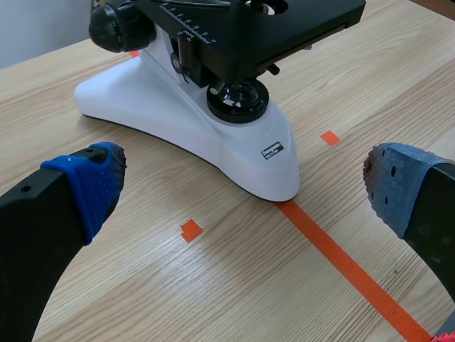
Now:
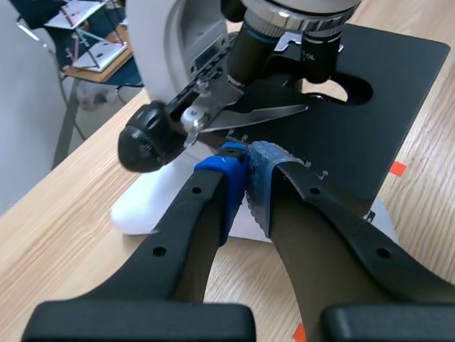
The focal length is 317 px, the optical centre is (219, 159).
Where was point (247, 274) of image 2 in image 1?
[166, 174]
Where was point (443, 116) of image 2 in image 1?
[391, 114]
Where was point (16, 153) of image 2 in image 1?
hidden
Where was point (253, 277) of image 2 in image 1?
[170, 177]
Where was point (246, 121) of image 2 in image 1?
[179, 0]
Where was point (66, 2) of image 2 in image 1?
out of view
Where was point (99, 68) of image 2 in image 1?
hidden
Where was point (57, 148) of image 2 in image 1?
hidden
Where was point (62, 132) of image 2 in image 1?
hidden
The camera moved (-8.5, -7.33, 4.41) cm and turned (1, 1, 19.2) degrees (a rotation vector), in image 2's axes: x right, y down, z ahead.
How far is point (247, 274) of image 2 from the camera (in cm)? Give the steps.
Same point in image 1: (166, 174)
Lens distortion: small
With the camera's turn undone = (166, 174) rotated by (-1, -1, -19.2) degrees = (169, 197)
Shift in x = 169 − 247 = -78 px
Pixels from centre = 169 − 219 = -50 px
Depth = (focal length × move right − pixels from centre × move ahead) ÷ shift = (317 × (-8.5) − (-50) × 4.41) ÷ (-78) = (-2694.5 − (-220.5)) ÷ (-78) = -2474 ÷ (-78) = 31.7 cm
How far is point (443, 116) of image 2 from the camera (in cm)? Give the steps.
Same point in image 1: (391, 114)
Lens distortion: small
With the camera's turn undone = (391, 114) rotated by (-1, -1, -19.2) degrees = (360, 67)
Shift in x = 360 − 443 = -83 px
Pixels from centre = 360 − 219 = 141 px
Depth = (focal length × move right − pixels from centre × move ahead) ÷ shift = (317 × (-8.5) − 141 × 4.41) ÷ (-83) = (-2694.5 − 621.81) ÷ (-83) = -3316.31 ÷ (-83) = 40.0 cm
